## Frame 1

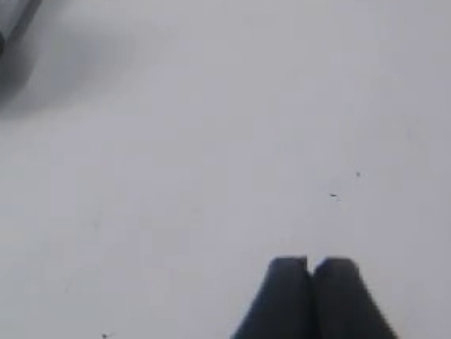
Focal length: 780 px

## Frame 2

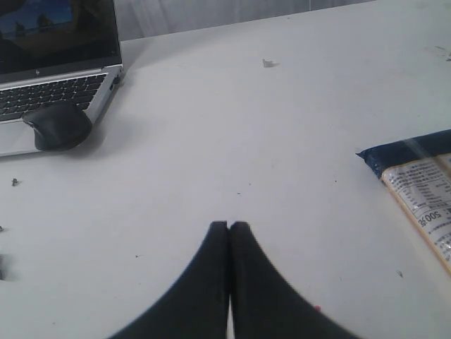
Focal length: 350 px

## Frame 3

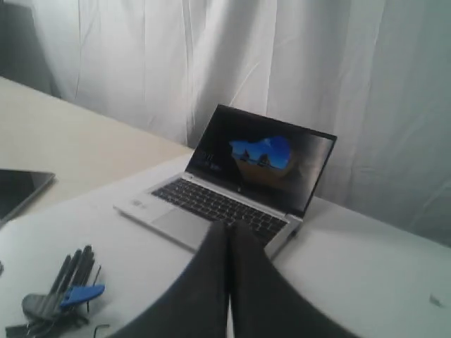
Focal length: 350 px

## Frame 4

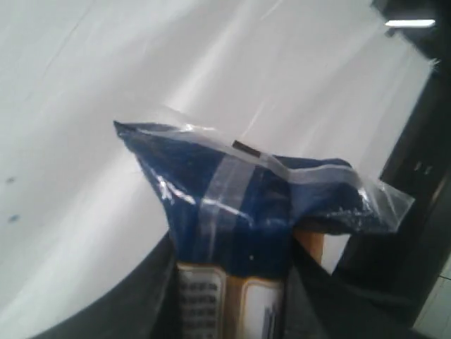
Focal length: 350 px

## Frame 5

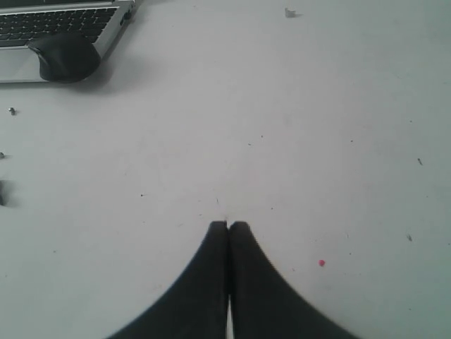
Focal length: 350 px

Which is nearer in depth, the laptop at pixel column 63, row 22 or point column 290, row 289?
Point column 290, row 289.
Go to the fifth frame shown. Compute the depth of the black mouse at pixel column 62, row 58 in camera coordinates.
38.8 cm.
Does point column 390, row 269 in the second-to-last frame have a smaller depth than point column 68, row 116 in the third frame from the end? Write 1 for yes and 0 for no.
0
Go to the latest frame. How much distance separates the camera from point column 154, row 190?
28.9 cm.
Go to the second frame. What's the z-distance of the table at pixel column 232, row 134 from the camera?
40.4 cm.
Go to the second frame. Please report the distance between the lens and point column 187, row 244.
29.0 cm.
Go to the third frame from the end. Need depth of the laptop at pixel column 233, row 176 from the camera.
75.5 cm.
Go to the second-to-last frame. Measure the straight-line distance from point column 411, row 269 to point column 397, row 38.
181.5 cm.
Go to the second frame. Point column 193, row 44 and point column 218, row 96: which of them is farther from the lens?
Point column 193, row 44.
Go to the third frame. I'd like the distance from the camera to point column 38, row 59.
150.6 cm.
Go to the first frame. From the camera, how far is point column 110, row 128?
39.7 cm.
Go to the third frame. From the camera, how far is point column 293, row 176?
70.8 cm.
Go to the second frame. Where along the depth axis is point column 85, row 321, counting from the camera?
25.2 cm.
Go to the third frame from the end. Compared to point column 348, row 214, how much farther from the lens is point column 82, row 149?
14.6 cm.
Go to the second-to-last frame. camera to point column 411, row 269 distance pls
210.2 cm.
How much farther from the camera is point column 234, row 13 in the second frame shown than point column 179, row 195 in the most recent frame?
46.4 cm.
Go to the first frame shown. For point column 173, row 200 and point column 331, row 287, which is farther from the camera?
Point column 173, row 200.
